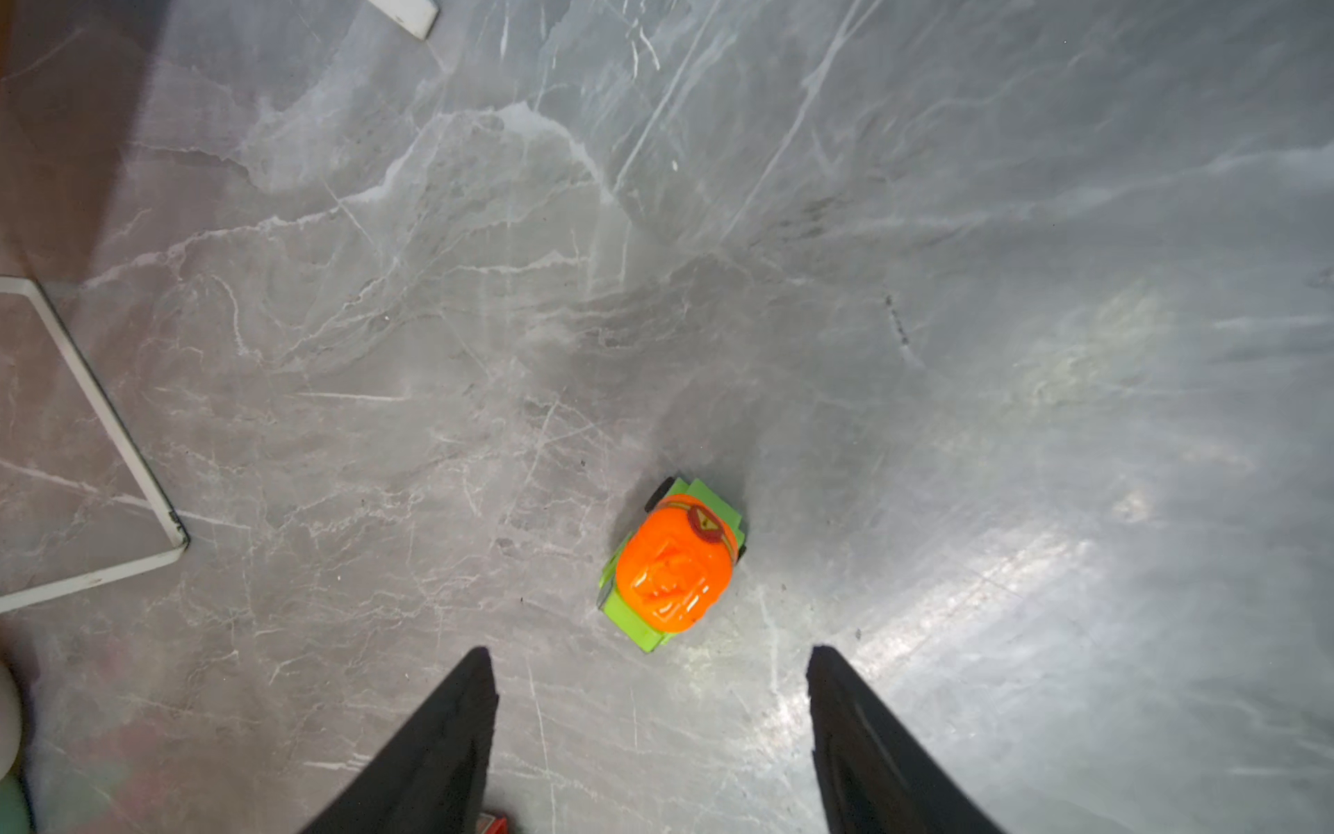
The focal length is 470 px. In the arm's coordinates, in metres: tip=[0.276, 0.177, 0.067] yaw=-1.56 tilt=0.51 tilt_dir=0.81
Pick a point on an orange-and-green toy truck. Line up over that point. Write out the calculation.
Orange-and-green toy truck: at (669, 568)
Spot straight below the gripper: (691, 613)
Gap right in the image ≈ -0.007 m
Gap up in the image ≈ 0.010 m
Image right, in the arm's axes = (cos(yaw), sin(yaw)) = (cos(-1.56), sin(-1.56)) = (0.011, -1.000)
Image up, in the arm's axes = (-sin(yaw), cos(yaw)) = (1.000, 0.011)
Move = gap right · image right + gap up · image up = -0.007 · (0.011, -1.000) + 0.010 · (1.000, 0.011) = (0.010, 0.007) m
New position = tip + move = (0.276, 0.177) + (0.010, 0.007) = (0.286, 0.184) m
Distance to move = √(0.010² + 0.007²) = 0.012 m
Already lined up (within 0.02 m)? 0.012 < 0.02, so yes
